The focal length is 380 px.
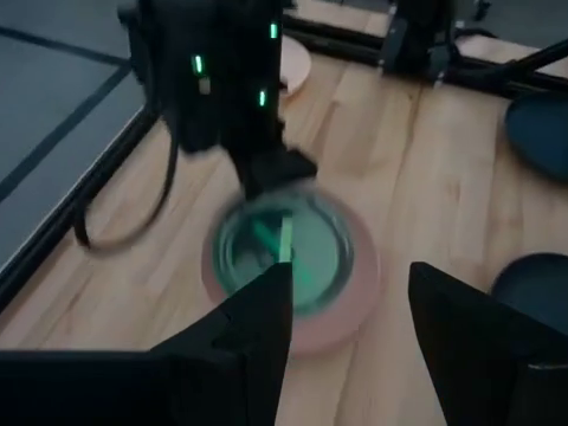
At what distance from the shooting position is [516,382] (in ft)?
0.182

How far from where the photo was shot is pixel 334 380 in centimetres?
39.8

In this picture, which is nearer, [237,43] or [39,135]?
[237,43]

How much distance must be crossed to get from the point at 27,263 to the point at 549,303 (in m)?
0.623

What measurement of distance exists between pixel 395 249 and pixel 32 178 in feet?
5.768

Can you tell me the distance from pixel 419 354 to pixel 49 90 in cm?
226.3

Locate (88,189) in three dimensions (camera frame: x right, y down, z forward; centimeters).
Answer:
(-25.8, -3.0, 53.5)

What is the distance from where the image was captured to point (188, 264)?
48.1cm

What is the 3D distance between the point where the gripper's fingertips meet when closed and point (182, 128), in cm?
27.1

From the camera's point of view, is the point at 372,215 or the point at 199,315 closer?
the point at 199,315

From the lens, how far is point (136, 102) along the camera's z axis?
6.571 ft

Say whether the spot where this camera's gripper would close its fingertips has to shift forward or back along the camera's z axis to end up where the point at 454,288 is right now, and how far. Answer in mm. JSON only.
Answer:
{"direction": "back", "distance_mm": 25}

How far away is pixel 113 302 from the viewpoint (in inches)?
17.93

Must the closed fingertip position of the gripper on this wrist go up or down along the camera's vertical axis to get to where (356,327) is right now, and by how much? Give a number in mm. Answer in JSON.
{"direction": "down", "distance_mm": 110}

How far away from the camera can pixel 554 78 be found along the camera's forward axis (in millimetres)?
647

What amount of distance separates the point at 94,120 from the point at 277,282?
2.105m

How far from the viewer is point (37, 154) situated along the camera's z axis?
181.7 centimetres

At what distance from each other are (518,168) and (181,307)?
522 mm

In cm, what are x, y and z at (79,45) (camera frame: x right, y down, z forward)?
(-114.3, -94.5, 228.2)

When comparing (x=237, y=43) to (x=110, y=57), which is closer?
(x=237, y=43)

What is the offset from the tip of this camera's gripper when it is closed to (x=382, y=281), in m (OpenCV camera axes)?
(0.100, 0.063, 0.352)

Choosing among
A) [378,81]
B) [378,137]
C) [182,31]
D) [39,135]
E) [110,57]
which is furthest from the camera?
[110,57]

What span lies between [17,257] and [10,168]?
158.2cm

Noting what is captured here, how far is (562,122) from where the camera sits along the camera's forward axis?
0.595m

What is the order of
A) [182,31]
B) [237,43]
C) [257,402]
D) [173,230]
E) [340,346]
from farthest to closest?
1. [173,230]
2. [340,346]
3. [237,43]
4. [182,31]
5. [257,402]

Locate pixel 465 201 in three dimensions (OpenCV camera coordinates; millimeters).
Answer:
(260, -16, 524)

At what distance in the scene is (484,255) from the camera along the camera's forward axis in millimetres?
475
